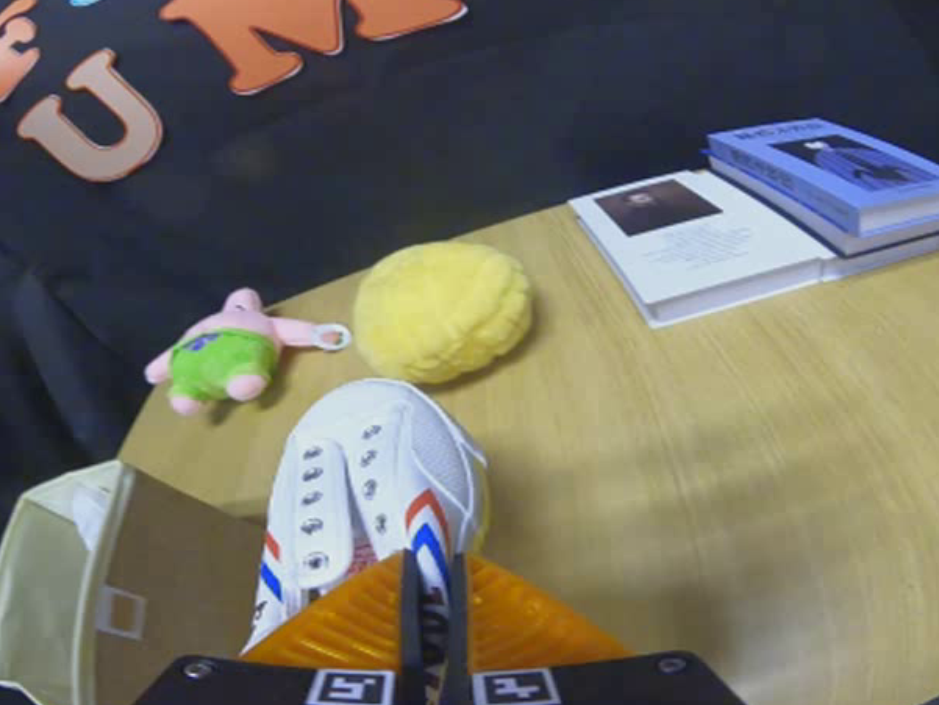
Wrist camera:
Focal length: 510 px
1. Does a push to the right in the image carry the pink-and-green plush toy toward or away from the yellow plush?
toward
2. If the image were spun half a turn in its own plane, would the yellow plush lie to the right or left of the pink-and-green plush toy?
left
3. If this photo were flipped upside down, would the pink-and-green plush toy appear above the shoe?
no
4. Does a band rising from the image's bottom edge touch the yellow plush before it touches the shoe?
no
